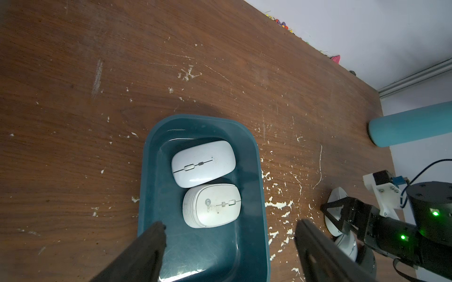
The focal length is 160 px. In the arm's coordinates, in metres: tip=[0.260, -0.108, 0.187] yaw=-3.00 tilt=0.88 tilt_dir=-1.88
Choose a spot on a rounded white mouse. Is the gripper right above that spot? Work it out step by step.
Rounded white mouse: pixel (339, 191)
Going straight down, the gripper lands at: (175, 206)
Gap right in the picture ≈ 0.379 m
Gap up in the picture ≈ 0.018 m
Picture right, in the arm's axes = (cos(yaw), sin(yaw)) = (cos(-3.00), sin(-3.00)) = (-0.990, -0.141)
Picture up, in the arm's axes = (-sin(yaw), cos(yaw)) = (0.141, -0.990)
Move = gap right × picture right + gap up × picture up = 0.379 × (-0.990, -0.141) + 0.018 × (0.141, -0.990) = (-0.373, -0.071) m
Target = tip + move = (0.260, -0.108) + (-0.373, -0.071) = (-0.113, -0.179) m
Distance to move = √((-0.373)² + (-0.071)²) = 0.380 m
Lined up (within 0.02 m)? 0.380 ≥ 0.02, so no
